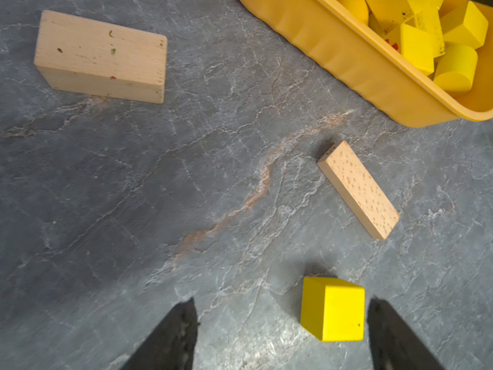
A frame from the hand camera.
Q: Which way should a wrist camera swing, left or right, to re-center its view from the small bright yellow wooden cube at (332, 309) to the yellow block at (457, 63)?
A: right
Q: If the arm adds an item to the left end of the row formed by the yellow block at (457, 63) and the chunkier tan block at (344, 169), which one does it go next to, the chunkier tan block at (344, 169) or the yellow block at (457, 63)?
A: the chunkier tan block
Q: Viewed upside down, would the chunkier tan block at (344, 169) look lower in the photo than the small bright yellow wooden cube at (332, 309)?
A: yes
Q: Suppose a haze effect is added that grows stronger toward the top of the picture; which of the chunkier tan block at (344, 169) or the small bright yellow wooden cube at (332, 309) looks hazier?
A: the chunkier tan block
